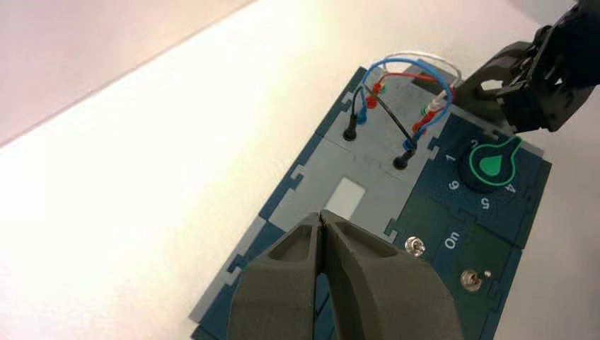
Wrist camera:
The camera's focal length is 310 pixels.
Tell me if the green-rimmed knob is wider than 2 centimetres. yes
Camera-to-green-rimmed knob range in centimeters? about 27.8 centimetres
